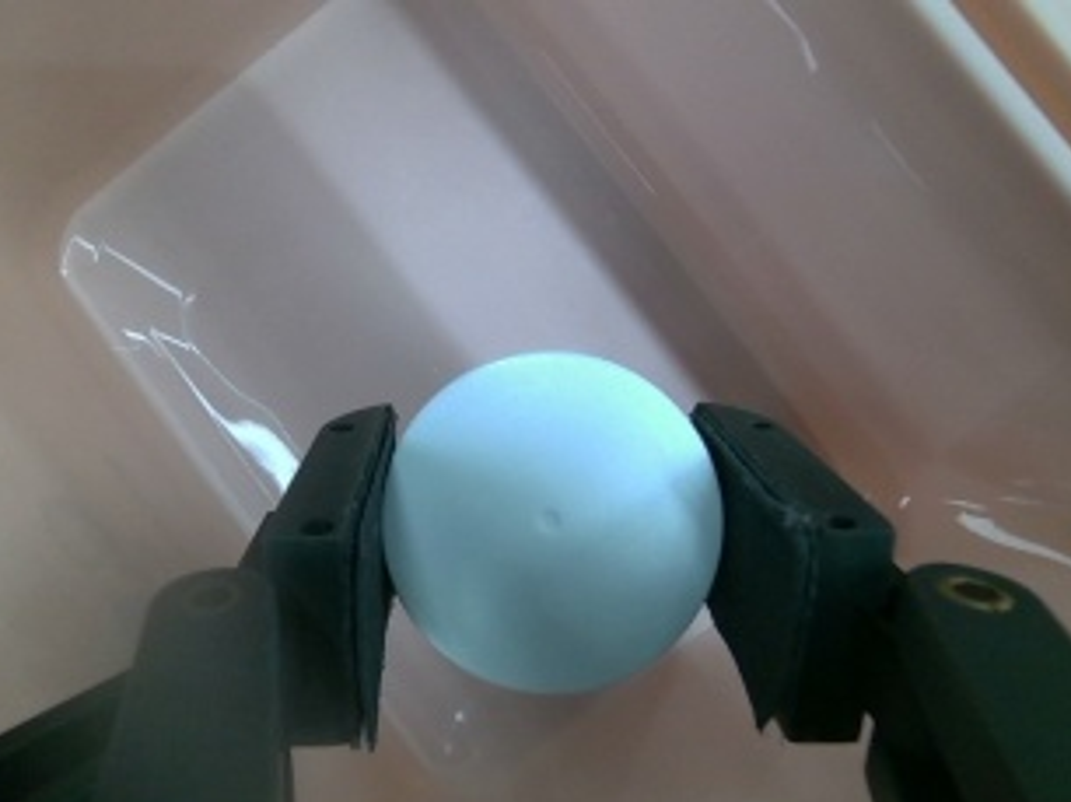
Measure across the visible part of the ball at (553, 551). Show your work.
Actual size ≈ 3.9 cm
Edge pixels: (553, 355), (553, 691)
Size in the image = 691 - 355 = 336 px
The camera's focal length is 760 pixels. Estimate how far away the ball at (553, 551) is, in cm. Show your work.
Depth = focal length × actual size / size in the image = 760 × 3.9 / 336 = 8.8 cm
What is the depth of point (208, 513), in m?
0.218
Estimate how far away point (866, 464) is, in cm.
20.3
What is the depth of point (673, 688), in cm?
21.4
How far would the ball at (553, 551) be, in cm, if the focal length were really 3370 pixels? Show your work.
Depth = focal length × actual size / size in the image = 3370 × 3.9 / 336 = 39.1 cm
